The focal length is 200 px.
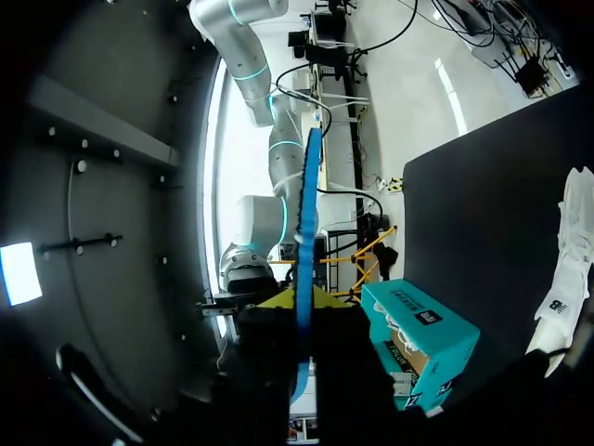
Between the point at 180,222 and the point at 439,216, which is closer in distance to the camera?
the point at 439,216

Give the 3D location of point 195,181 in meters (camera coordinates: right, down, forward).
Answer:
(-1.746, -0.561, 2.773)

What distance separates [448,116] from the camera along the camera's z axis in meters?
1.024

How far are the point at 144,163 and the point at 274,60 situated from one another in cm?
307.2

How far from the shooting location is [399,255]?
6.560 ft

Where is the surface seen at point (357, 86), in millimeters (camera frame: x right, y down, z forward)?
(941, -2254, 2767)

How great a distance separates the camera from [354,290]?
8.139ft

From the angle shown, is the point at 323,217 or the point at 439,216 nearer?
the point at 439,216

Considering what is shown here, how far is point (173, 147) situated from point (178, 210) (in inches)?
43.63

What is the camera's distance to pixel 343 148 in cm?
320.9

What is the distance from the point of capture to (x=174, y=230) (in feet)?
9.087

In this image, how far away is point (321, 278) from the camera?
106.92 inches

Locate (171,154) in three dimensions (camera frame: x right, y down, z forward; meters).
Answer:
(-2.087, -0.972, 2.452)

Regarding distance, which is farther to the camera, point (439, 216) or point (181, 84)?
point (181, 84)

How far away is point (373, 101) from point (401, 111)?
796 millimetres

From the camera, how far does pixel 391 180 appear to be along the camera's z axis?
2145 mm

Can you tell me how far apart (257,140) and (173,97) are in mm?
1924

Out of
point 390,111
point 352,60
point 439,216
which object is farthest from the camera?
point 352,60

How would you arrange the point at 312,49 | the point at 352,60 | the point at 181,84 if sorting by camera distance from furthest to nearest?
the point at 181,84
the point at 352,60
the point at 312,49

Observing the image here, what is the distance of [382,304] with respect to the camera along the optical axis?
0.449 meters

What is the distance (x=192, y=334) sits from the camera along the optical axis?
281.5cm

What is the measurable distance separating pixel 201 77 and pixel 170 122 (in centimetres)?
107.1

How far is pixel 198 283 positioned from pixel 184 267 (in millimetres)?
373
